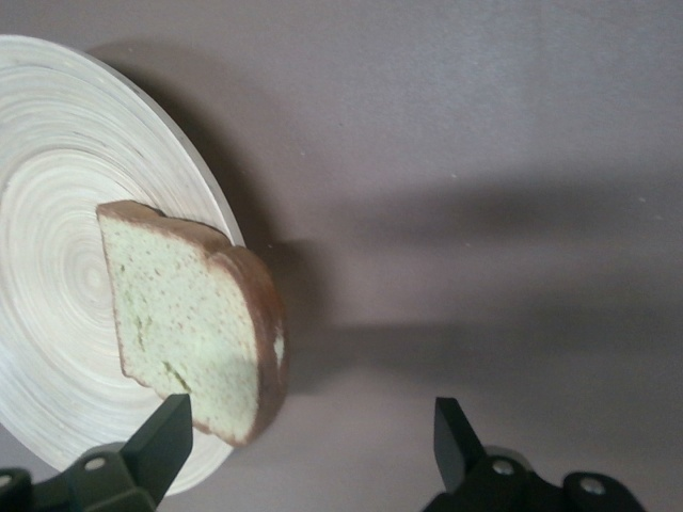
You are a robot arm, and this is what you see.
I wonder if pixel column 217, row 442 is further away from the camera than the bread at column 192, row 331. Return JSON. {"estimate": true}
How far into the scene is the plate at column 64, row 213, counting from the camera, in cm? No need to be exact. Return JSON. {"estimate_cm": 29}
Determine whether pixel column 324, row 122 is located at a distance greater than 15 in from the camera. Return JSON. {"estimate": false}
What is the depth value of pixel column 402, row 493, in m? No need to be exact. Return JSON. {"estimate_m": 0.26}
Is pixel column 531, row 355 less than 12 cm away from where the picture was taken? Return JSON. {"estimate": false}
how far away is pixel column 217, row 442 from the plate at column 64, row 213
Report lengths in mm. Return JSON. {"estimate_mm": 189}
